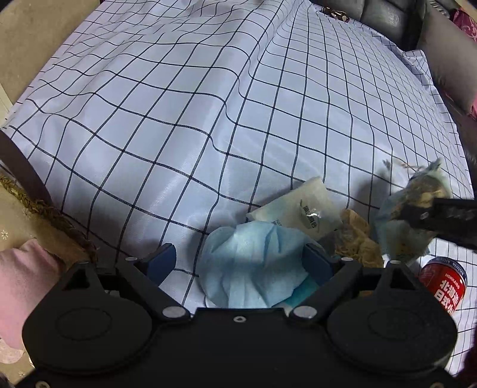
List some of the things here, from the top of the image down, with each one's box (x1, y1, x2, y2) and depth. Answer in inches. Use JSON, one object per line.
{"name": "white plastic packet", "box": [247, 177, 341, 240], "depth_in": 7.3}
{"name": "light blue face mask", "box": [196, 221, 318, 308], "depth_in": 5.7}

